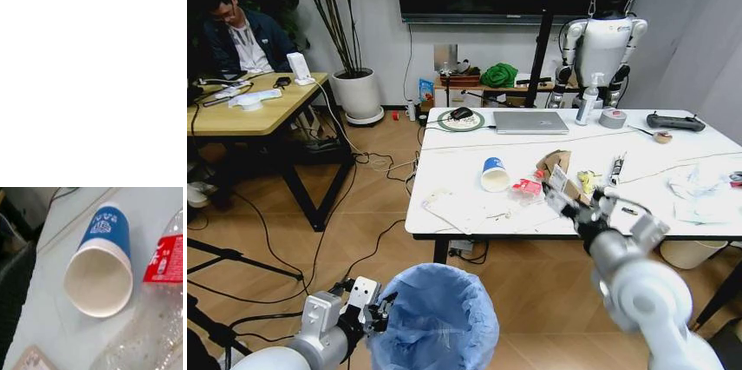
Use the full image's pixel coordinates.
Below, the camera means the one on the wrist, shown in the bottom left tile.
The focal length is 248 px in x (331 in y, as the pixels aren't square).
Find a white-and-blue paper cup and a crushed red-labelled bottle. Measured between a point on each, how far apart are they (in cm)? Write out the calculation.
White-and-blue paper cup: pixel (102, 263), depth ≈ 32.8 cm
Crushed red-labelled bottle: pixel (168, 299), depth ≈ 24.8 cm
Difference across the image ≈ 7.4 cm
Depth difference = 32.8 − 24.8 = 8.0 cm
Distance = √(difference across the image² + depth difference²) = √(7.4² + 8.0²) = 10.9 cm
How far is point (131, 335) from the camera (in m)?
0.286
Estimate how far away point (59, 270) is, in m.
0.483
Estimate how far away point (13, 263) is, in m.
0.100
